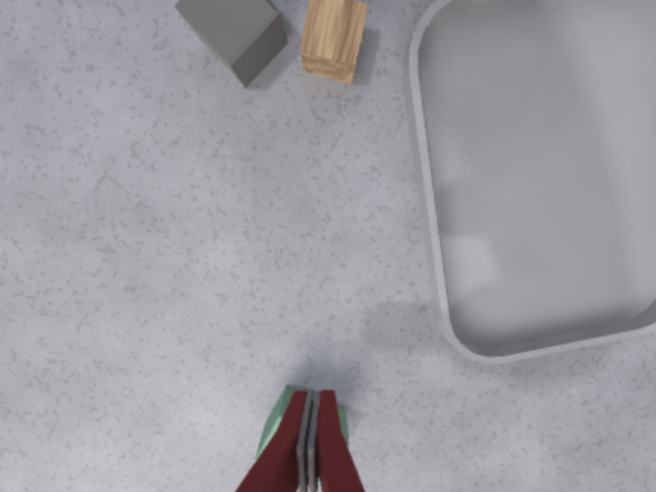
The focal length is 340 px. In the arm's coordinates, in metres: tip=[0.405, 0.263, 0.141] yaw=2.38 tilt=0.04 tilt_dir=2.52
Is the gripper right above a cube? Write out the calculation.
Cube: pixel (332, 35)
Spot straight below the gripper: (322, 305)
Error right in the image ≈ 0.010 m
Error up in the image ≈ 0.134 m
Image right, in the arm's axes = (cos(yaw), sin(yaw)) = (cos(2.38), sin(2.38)) = (-0.724, 0.690)
Image up, in the arm's axes = (-sin(yaw), cos(yaw)) = (-0.690, -0.724)
Move = error right × image right + error up × image up = 0.010 × (-0.724, 0.690) + 0.134 × (-0.690, -0.724) = (-0.100, -0.090) m
Target = tip + move = (0.405, 0.263) + (-0.100, -0.090) = (0.305, 0.173) m
Length of the move = √((-0.100)² + (-0.090)²) = 0.135 m
Lined up (within 0.02 m)? 0.135 ≥ 0.02, so no
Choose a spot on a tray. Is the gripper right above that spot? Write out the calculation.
Tray: pixel (557, 154)
Spot straight below the gripper: (322, 305)
Error right in the image ≈ 0.136 m
Error up in the image ≈ 0.084 m
Image right, in the arm's axes = (cos(yaw), sin(yaw)) = (cos(2.38), sin(2.38)) = (-0.724, 0.690)
Image up, in the arm's axes = (-sin(yaw), cos(yaw)) = (-0.690, -0.724)
Move = error right × image right + error up × image up = 0.136 × (-0.724, 0.690) + 0.084 × (-0.690, -0.724) = (-0.156, 0.033) m
Target = tip + move = (0.405, 0.263) + (-0.156, 0.033) = (0.249, 0.296) m
Length of the move = √((-0.156)² + 0.033²) = 0.159 m
Lined up (within 0.02 m)? 0.159 ≥ 0.02, so no
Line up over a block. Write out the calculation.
Block: pixel (233, 19)
Spot straight below the gripper: (322, 305)
Error right in the image ≈ -0.031 m
Error up in the image ≈ 0.137 m
Image right, in the arm's axes = (cos(yaw), sin(yaw)) = (cos(2.38), sin(2.38)) = (-0.724, 0.690)
Image up, in the arm's axes = (-sin(yaw), cos(yaw)) = (-0.690, -0.724)
Move = error right × image right + error up × image up = -0.031 × (-0.724, 0.690) + 0.137 × (-0.690, -0.724) = (-0.072, -0.121) m
Target = tip + move = (0.405, 0.263) + (-0.072, -0.121) = (0.333, 0.142) m
Length of the move = √((-0.072)² + (-0.121)²) = 0.141 m
Lined up to begin with (within 0.02 m)? 0.141 ≥ 0.02, so no
